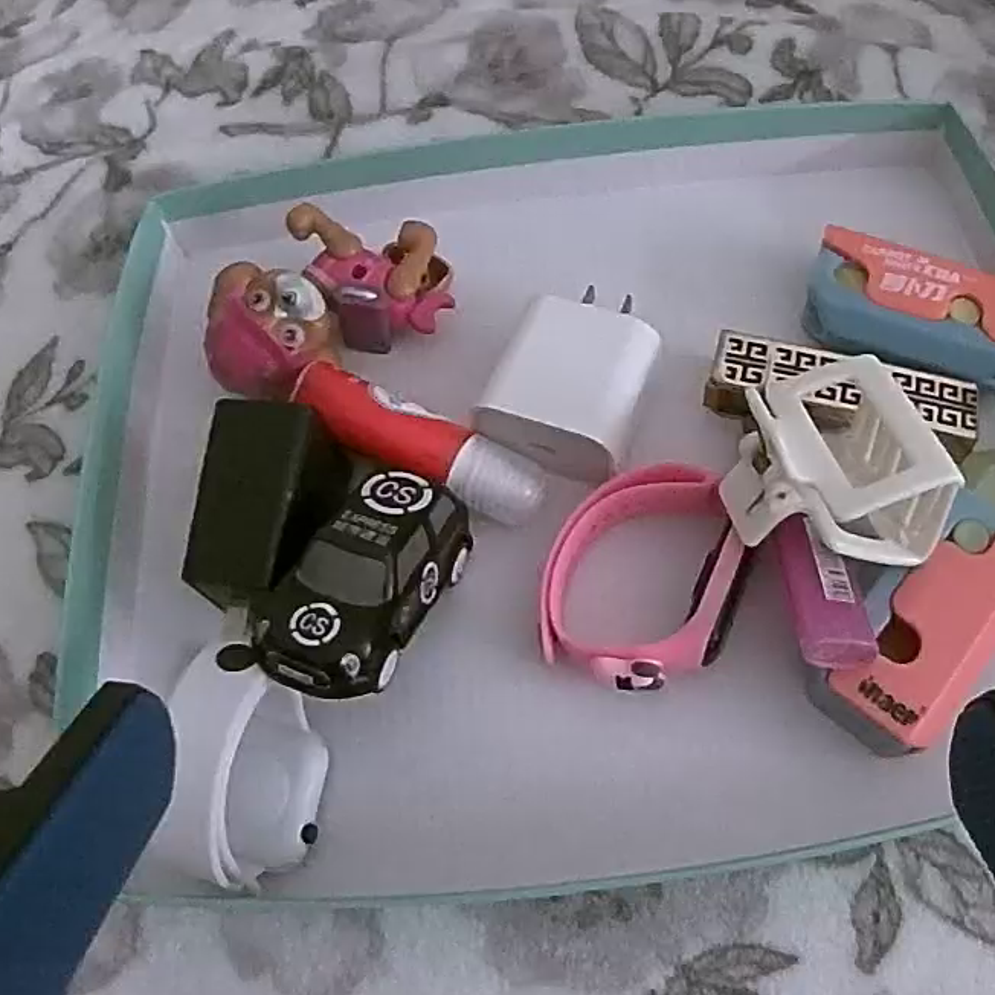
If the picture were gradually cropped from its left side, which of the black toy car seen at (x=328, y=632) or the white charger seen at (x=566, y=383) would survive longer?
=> the white charger
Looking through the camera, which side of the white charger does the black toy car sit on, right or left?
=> left
